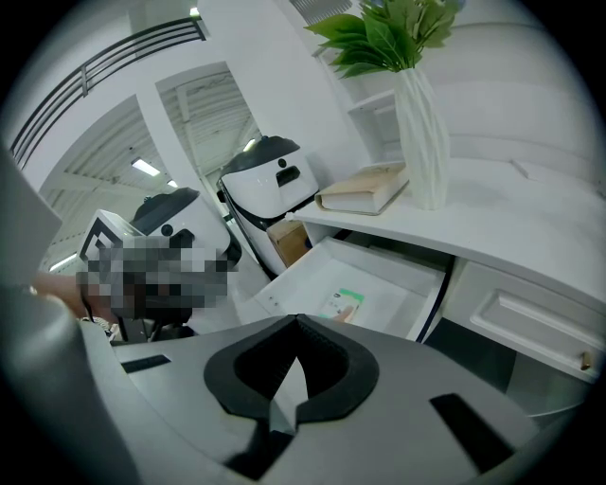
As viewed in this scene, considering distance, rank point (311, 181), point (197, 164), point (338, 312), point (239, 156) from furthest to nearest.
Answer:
point (197, 164) > point (311, 181) > point (239, 156) > point (338, 312)

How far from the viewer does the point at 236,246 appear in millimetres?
782

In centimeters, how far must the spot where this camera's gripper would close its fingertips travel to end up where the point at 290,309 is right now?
31.3

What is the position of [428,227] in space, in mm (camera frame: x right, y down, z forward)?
(175, -21, 158)

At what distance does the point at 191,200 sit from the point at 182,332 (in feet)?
2.460

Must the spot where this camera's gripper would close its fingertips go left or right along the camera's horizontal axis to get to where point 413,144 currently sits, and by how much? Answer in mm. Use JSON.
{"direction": "right", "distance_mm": 162}

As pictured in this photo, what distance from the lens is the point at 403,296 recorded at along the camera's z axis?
0.909 feet

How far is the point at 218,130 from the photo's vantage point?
2604 millimetres

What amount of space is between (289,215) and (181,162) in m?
1.216

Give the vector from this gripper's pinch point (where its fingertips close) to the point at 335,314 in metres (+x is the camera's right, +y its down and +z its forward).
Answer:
(0.085, 0.110, 0.194)

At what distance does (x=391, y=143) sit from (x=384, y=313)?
0.718m

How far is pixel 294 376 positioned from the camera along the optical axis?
0.221 meters

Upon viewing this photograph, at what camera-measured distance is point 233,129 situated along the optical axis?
2.968 meters

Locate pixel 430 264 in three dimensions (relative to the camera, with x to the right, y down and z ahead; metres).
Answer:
(0.350, 0.058, 0.309)

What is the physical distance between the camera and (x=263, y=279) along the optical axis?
36.22 inches

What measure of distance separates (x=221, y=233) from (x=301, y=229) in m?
0.458

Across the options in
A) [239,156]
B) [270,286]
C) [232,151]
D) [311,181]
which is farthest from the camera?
[232,151]

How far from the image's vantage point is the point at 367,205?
0.238 metres

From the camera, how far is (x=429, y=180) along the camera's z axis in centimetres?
15.6

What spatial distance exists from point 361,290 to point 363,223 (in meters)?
0.196

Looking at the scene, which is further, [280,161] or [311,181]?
[311,181]

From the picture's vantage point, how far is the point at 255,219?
2.613 ft

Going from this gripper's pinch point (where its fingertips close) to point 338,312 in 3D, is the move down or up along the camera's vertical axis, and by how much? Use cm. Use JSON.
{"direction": "down", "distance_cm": 10.5}

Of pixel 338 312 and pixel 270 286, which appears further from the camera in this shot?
pixel 270 286

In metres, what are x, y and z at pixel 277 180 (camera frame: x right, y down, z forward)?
(-0.128, -0.341, 0.731)

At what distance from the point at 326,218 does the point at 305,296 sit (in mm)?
235

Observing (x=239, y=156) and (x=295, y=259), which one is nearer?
(x=295, y=259)
